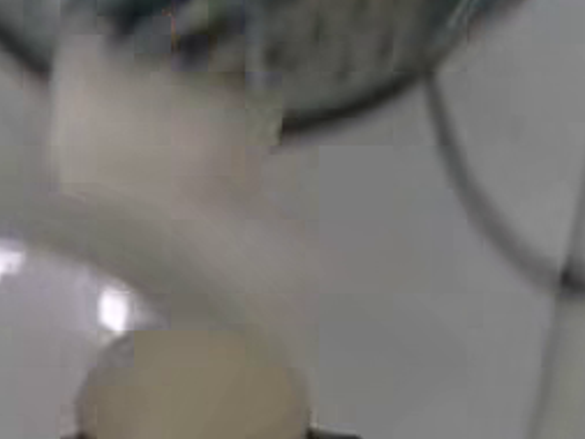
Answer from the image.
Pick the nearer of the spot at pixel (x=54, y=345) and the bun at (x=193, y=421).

The bun at (x=193, y=421), it seems.

